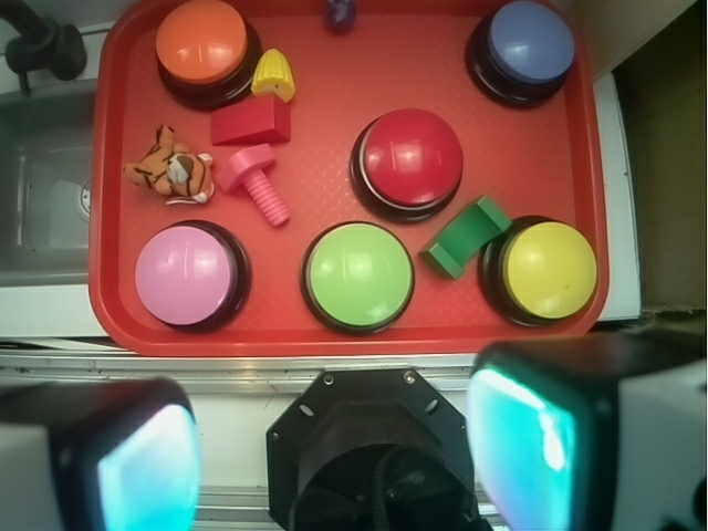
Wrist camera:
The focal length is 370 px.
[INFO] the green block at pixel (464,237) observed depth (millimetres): 280
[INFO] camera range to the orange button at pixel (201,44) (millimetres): 258
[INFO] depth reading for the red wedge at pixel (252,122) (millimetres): 277
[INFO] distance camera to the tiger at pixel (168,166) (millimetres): 259
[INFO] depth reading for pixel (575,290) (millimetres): 258
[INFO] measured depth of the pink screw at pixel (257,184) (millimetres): 268
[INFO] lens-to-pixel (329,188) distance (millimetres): 291
